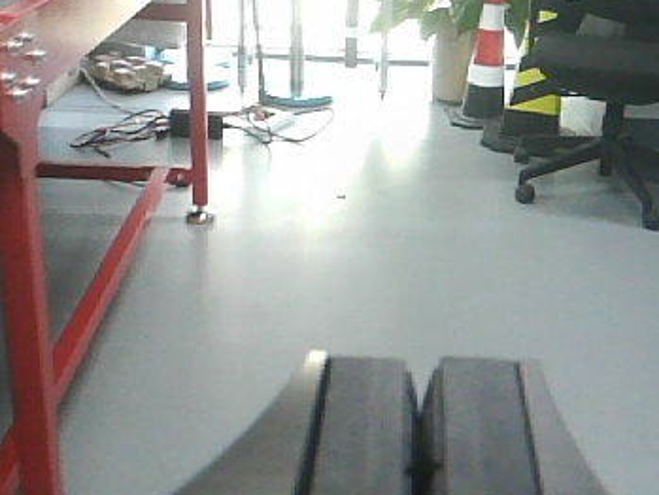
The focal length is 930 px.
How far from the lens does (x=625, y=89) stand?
2396 mm

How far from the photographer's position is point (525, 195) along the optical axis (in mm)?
2668

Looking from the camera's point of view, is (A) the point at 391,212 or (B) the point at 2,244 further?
(A) the point at 391,212

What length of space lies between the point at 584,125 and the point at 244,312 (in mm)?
1720

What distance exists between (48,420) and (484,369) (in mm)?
1120

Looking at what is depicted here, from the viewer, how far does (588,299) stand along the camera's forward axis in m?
2.123

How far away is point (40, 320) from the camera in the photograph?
1113mm

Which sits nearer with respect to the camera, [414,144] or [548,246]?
[548,246]

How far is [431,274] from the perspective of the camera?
221.9 centimetres

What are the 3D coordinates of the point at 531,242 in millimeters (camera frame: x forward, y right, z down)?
(2418, 533, -13)

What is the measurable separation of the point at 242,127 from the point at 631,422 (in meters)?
1.902

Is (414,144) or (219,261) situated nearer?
(219,261)

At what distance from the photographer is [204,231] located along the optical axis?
243.2 centimetres

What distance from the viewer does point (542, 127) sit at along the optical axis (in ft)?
10.151

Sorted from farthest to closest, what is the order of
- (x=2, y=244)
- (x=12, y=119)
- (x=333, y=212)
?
(x=333, y=212)
(x=2, y=244)
(x=12, y=119)

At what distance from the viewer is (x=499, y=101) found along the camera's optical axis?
131.39 inches

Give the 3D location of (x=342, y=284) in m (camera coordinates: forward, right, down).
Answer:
(2.164, 0.033, 0.084)

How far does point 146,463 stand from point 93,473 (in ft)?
0.265

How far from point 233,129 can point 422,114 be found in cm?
75.1

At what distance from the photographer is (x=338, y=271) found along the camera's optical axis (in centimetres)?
222.9

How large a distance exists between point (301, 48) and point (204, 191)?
4.088 feet

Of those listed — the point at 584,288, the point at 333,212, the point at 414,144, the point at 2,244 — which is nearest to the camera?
the point at 2,244

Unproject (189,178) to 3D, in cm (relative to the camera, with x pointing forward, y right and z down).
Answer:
(247.1, -36.2, -18.3)
